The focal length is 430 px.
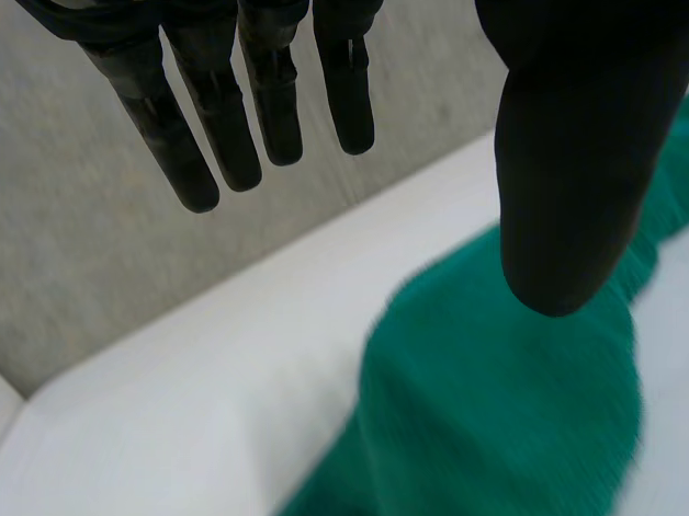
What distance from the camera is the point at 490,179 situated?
0.567 m

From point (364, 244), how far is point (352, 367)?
0.231 metres

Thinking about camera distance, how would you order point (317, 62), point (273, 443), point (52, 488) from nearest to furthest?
point (273, 443), point (52, 488), point (317, 62)

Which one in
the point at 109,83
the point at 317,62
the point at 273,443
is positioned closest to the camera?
the point at 273,443

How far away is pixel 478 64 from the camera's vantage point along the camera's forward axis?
0.738m

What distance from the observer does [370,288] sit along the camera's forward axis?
45.2 cm

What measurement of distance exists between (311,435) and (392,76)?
0.576 meters

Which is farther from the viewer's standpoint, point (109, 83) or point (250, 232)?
point (250, 232)

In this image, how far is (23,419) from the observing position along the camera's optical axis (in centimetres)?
53.8

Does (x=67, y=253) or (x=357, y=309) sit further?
(x=67, y=253)

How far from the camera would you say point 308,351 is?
0.400 metres

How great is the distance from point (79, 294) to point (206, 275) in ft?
0.568

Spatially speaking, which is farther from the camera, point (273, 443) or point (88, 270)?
point (88, 270)

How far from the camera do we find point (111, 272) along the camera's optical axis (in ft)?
2.001

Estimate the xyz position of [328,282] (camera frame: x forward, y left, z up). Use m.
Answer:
(0.508, 0.019, -0.029)

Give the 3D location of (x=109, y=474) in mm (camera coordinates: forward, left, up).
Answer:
(364, 201, -186)

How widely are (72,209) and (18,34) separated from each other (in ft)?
0.686

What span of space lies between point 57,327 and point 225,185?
12.13 inches

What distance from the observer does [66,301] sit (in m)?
0.598

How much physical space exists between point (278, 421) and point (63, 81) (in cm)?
49.6

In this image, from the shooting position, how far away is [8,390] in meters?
0.569

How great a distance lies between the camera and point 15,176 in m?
0.537

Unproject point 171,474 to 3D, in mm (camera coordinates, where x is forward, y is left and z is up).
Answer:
(332, 135, -169)
